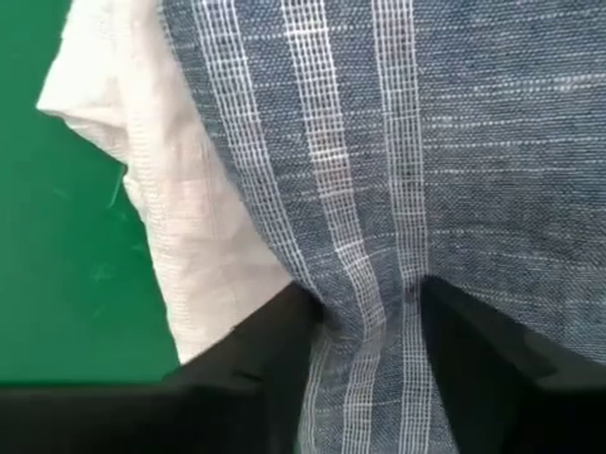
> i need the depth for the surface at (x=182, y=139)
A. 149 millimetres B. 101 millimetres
B. 101 millimetres
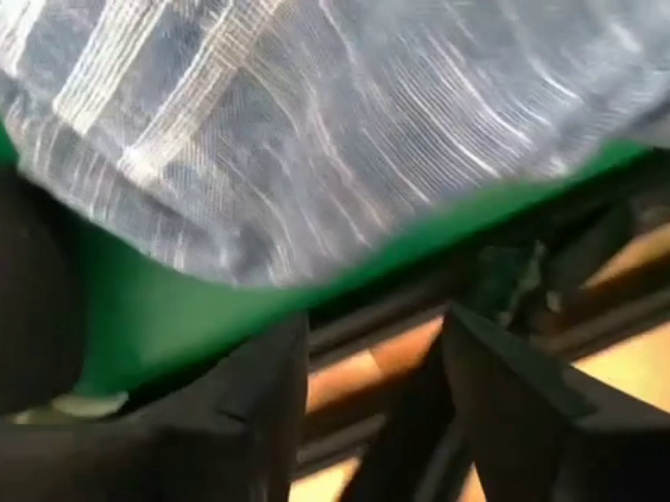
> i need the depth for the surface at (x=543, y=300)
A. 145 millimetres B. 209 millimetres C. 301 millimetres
A. 145 millimetres
